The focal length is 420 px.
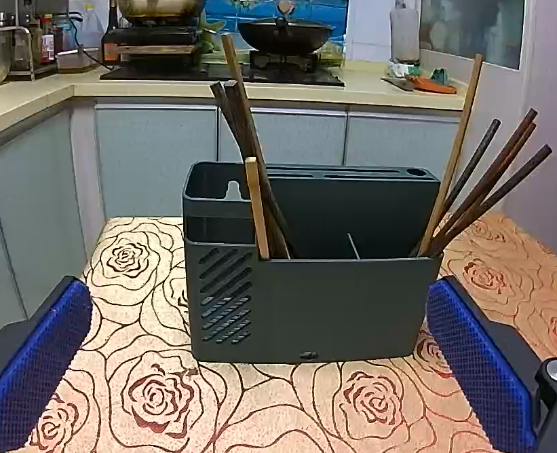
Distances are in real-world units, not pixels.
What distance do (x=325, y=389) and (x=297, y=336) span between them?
2.10 inches

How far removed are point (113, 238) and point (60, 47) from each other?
1.132 meters

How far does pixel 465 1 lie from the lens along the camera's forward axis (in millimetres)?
1107

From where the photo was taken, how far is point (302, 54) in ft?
4.256

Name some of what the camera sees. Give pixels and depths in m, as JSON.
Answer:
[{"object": "dark utensil holder", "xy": [311, 293], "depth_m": 0.328}, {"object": "chopsticks", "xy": [250, 161], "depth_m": 0.245}, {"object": "rose-patterned tablecloth", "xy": [230, 449], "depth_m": 0.280}]

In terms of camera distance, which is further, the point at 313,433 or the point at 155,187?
the point at 155,187

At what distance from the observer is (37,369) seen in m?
0.076

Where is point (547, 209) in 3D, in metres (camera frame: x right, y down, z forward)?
(0.761, -0.021, 1.007)

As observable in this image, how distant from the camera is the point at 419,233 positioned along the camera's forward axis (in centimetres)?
35.8

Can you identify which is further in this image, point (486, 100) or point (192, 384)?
point (486, 100)

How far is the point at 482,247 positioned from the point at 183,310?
16.71 inches

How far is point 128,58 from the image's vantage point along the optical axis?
1314 millimetres

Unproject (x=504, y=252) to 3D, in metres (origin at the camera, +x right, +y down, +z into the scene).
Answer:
(0.330, 0.047, 0.550)

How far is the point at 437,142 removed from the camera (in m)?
1.184

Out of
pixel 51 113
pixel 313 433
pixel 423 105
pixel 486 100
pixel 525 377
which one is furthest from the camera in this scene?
pixel 423 105

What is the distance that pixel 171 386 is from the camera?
329 mm

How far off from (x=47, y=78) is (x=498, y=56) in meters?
1.376

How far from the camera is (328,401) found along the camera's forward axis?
1.079 ft
